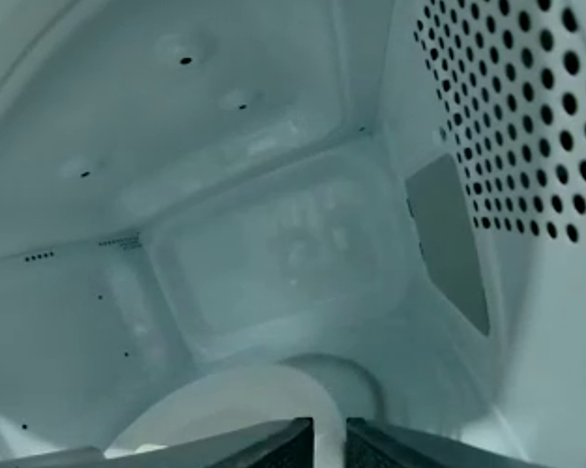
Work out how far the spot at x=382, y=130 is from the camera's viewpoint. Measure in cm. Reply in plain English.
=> The camera is 20.8 cm from the spot at x=382, y=130.
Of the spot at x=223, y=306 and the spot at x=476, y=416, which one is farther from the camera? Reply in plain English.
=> The spot at x=223, y=306 is deeper.
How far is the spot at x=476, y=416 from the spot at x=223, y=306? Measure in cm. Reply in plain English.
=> Looks like 27.4 cm.
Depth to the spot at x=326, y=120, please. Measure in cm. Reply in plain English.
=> Somewhere near 21.3 cm.
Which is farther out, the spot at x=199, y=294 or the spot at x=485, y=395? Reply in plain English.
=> The spot at x=199, y=294 is more distant.
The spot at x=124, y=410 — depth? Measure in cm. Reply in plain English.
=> Close to 21.8 cm.
